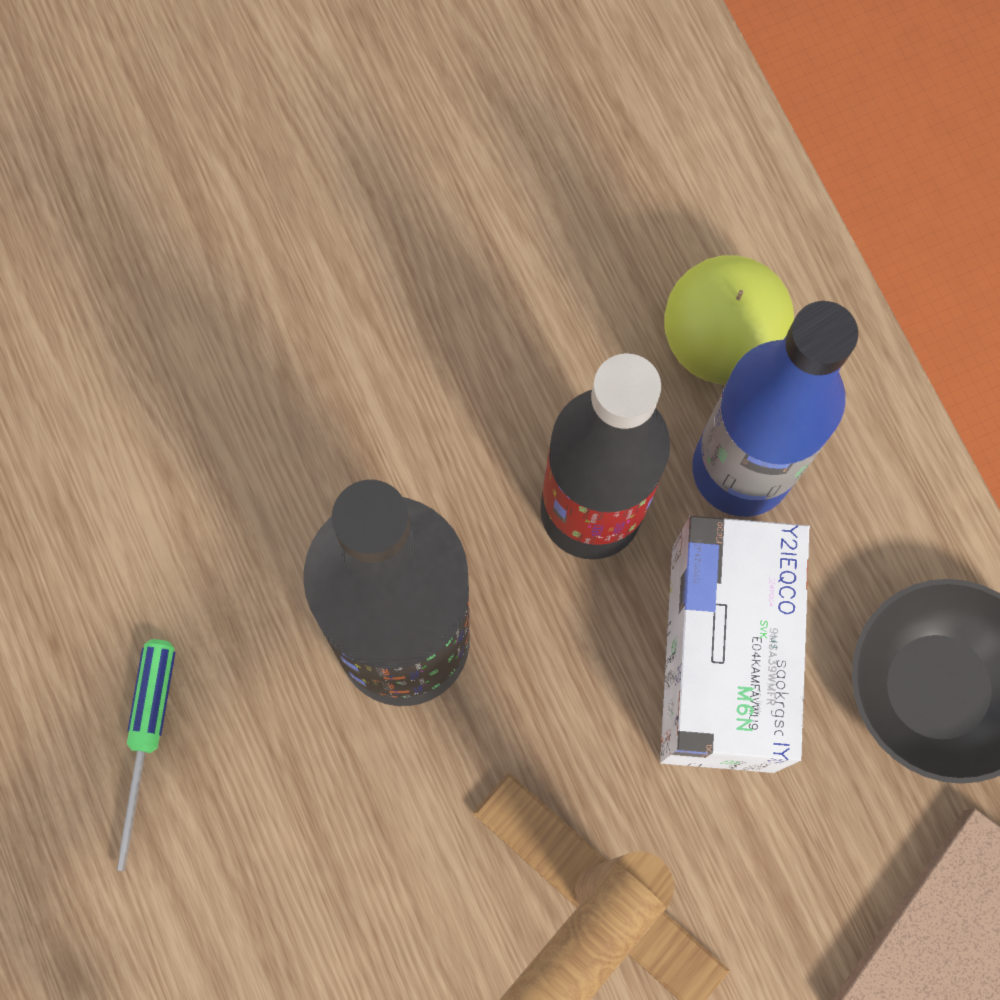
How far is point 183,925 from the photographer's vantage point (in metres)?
0.880

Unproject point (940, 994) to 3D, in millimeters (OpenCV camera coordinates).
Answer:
(235, 264, 856)

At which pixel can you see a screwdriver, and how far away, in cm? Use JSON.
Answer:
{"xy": [146, 722], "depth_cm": 88.9}

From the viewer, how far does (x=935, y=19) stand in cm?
202.9

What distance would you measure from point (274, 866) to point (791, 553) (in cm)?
33.1

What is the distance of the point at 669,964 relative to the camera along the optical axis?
0.867m

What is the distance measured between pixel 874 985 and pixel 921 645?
0.191 m

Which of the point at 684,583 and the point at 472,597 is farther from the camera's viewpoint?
the point at 472,597

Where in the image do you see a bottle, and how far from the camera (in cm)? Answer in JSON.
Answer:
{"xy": [776, 413], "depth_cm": 78.5}

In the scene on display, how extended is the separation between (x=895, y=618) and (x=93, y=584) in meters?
0.459

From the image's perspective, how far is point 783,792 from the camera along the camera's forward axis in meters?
0.902

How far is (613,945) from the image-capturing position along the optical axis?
645 millimetres

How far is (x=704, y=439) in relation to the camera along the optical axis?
2.943 ft

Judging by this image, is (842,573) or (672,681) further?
(842,573)

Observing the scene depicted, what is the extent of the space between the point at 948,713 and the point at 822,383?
0.259 metres

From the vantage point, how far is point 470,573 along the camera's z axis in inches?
36.62

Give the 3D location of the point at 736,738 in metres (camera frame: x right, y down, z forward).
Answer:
(0.122, 0.123, 0.829)

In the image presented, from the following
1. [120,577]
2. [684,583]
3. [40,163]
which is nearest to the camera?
[684,583]

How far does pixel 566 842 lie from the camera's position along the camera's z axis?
88.2 centimetres
